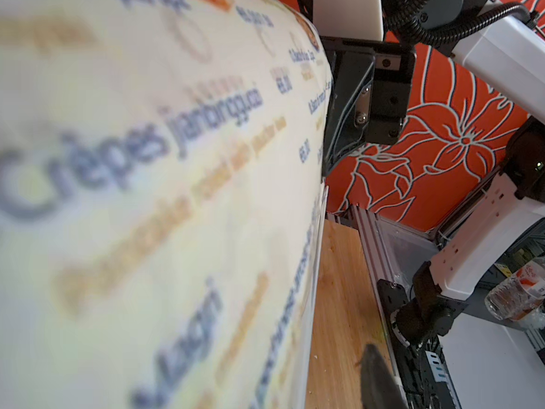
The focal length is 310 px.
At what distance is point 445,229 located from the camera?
83.1 centimetres

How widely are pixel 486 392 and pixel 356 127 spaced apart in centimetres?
61.9

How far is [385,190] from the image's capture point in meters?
0.768

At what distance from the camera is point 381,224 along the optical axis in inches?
31.33

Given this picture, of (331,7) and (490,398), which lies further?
(490,398)

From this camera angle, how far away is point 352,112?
0.757 feet

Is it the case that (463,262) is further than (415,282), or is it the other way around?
(415,282)

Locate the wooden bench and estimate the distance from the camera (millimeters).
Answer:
(337, 299), 565 millimeters

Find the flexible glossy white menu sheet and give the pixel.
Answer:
(87, 177)

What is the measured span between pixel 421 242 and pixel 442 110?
35.2 centimetres

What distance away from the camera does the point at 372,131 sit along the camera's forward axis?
238mm

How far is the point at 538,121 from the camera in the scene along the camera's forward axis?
318mm

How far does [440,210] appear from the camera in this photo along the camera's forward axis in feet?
2.637

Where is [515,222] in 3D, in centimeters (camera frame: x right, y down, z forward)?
(32.5, 2.4, 37.6)

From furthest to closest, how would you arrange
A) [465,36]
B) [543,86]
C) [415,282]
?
[415,282] → [543,86] → [465,36]

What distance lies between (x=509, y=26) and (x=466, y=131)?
45.9 centimetres

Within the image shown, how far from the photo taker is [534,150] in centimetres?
33.5

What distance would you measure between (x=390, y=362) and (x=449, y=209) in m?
0.464

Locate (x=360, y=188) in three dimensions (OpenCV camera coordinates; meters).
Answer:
(0.226, -0.039, 0.764)
